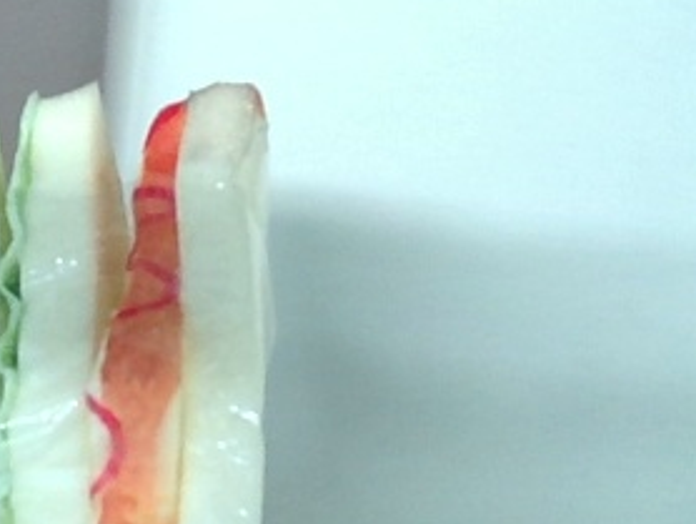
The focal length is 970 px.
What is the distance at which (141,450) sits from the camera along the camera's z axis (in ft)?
0.375

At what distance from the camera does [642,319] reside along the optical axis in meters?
0.372

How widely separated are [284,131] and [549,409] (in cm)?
14.4

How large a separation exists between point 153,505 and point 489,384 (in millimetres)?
270

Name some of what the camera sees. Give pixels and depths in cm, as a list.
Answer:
- sandwich (103, 445): 11.4 cm
- tray (579, 219): 36.1 cm

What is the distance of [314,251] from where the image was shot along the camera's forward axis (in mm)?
350

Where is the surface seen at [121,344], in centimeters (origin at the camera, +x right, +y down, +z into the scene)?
(-2.9, 1.0, 12.0)

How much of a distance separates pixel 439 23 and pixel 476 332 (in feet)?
0.360

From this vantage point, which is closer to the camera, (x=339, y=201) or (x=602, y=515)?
(x=339, y=201)

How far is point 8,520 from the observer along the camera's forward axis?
0.359ft

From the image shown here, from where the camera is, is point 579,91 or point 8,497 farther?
point 579,91

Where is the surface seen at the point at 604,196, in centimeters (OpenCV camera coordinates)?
(8.8, -2.2, 36.0)

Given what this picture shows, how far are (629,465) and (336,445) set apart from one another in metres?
0.111

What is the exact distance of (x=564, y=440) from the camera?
14.95 inches

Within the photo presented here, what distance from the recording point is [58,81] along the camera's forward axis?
32.6cm

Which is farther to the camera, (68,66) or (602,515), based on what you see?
(602,515)

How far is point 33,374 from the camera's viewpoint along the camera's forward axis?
117mm

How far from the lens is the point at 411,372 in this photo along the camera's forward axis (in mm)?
365
